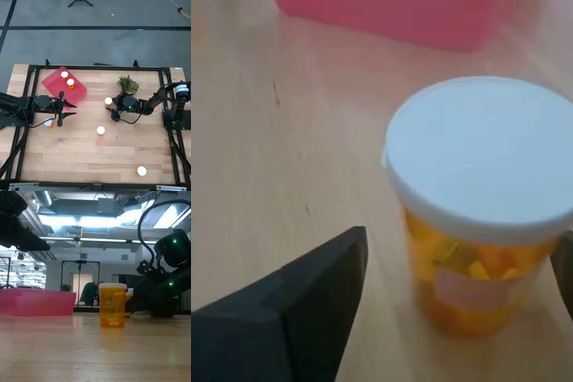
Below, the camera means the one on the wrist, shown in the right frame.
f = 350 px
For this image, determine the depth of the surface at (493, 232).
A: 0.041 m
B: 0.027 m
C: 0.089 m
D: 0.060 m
D: 0.060 m
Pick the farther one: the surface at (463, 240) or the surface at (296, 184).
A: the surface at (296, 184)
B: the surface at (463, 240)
A: the surface at (296, 184)
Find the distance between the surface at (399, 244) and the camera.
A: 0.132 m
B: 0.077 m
A: 0.132 m
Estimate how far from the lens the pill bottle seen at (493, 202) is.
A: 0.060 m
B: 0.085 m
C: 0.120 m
A: 0.060 m
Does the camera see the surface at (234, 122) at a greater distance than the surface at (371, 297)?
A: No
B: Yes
B: Yes
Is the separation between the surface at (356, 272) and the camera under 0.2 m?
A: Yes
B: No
A: Yes
